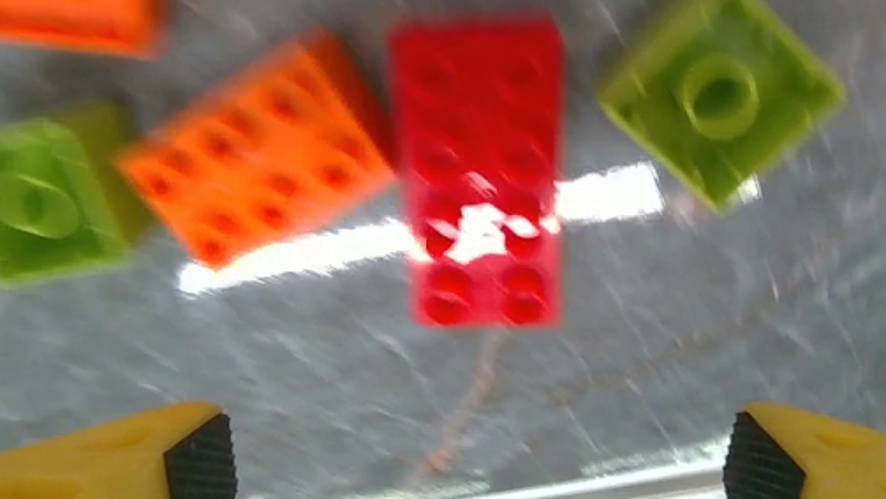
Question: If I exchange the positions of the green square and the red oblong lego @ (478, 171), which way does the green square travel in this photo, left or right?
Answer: left

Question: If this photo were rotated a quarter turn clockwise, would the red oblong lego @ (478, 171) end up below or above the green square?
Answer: above

